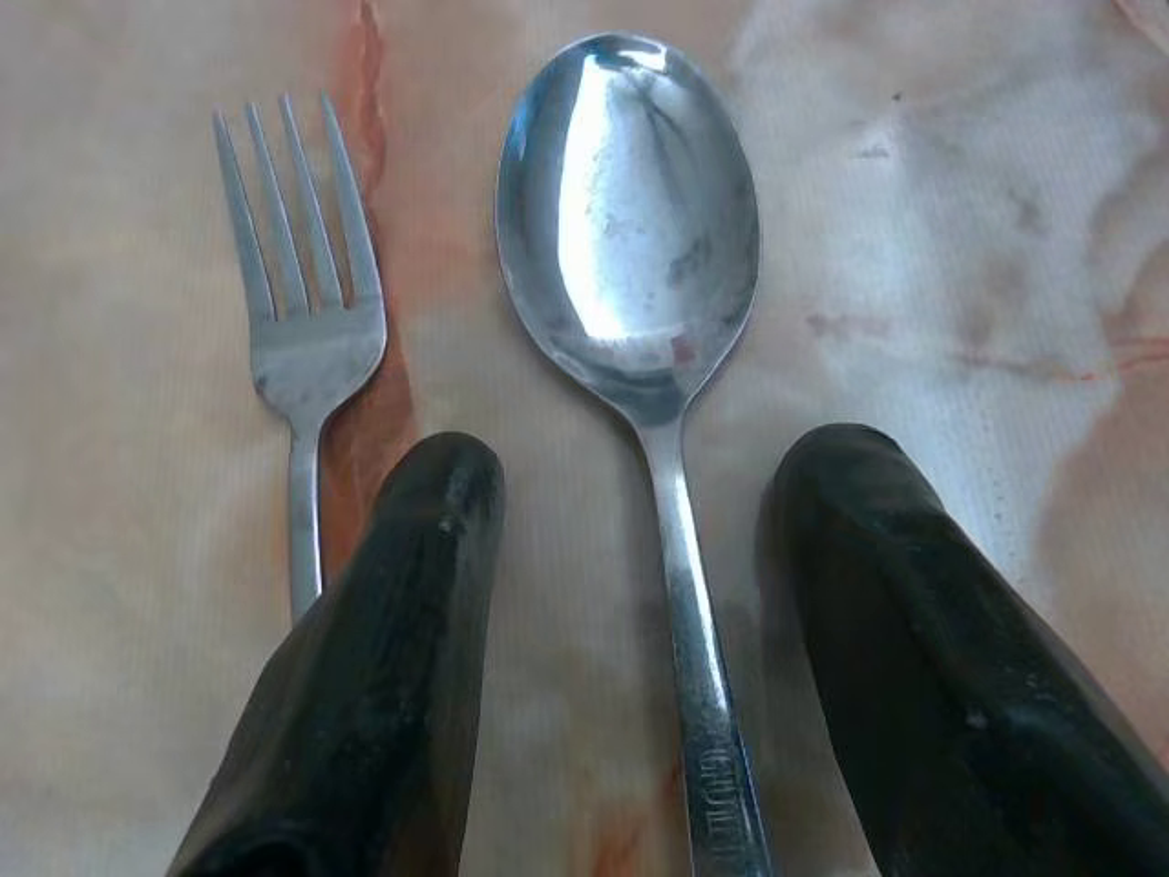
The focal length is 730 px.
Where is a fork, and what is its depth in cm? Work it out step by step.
Position in the image: (315, 355)
Edge pixels: (250, 364), (383, 343)
Size in the image = sqrt((383 - 250)^2 + (364 - 343)^2) = 135 px
True size: about 2.3 cm
Distance from the camera = focal length * true size / size in the image = 730 * 2.3 / 135 = 12.4 cm
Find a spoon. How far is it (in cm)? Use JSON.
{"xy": [627, 214], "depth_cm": 11.5}
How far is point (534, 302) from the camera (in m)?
0.117
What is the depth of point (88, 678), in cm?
10.8
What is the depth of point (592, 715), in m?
0.096
